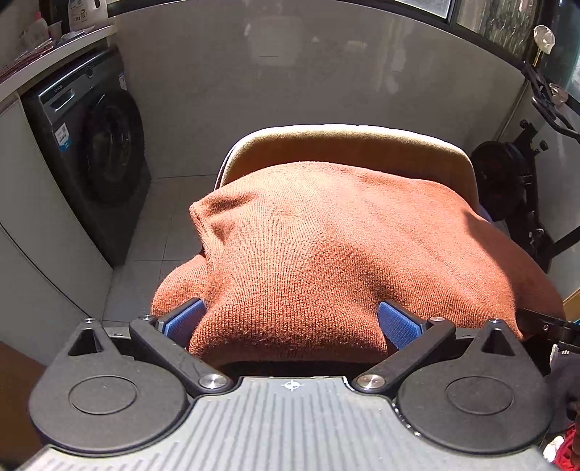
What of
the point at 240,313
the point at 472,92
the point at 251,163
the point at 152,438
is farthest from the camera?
the point at 472,92

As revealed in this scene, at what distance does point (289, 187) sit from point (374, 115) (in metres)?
1.353

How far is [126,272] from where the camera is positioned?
1015 mm

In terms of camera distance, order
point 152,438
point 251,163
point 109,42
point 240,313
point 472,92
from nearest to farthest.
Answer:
point 152,438 < point 240,313 < point 251,163 < point 109,42 < point 472,92

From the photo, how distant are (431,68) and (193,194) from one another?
144.7 centimetres

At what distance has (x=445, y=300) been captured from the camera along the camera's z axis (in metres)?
0.146

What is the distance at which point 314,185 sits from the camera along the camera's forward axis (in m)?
0.231

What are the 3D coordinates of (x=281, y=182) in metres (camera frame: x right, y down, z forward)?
(-0.008, -0.050, 0.233)

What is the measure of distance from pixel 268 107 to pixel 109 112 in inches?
29.91

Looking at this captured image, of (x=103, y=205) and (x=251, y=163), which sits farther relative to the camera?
(x=103, y=205)

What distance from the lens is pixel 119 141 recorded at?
0.948 meters

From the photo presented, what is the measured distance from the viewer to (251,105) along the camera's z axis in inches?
48.02

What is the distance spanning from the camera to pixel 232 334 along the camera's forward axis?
0.105 meters

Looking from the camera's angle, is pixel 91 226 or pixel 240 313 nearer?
pixel 240 313

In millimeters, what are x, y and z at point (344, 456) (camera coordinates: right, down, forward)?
(10, 41, 38)

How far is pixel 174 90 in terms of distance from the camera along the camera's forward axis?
1.082 metres

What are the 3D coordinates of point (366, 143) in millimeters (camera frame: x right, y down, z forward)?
(94, -119, 313)

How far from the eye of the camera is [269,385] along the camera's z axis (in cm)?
6.0

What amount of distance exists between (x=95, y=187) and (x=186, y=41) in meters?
0.750

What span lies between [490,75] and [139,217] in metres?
2.129

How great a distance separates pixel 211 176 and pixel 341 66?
0.907 m

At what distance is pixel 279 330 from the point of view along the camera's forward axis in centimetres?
10.8

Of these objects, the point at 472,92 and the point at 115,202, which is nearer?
the point at 115,202
